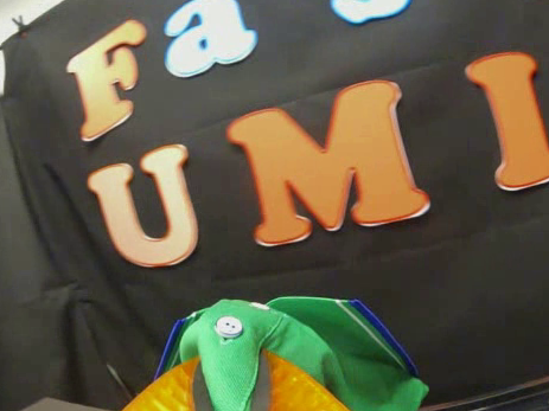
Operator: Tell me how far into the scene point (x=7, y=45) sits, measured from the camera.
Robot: approx. 42.7 inches
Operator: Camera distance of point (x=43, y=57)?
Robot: approx. 41.3 inches
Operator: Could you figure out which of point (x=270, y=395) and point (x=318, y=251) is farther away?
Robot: point (x=318, y=251)
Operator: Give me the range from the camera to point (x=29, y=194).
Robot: approx. 41.9 inches
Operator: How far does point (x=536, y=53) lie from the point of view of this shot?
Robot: approx. 26.4 inches
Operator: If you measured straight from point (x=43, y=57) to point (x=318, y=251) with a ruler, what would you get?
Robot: approx. 45.4 inches
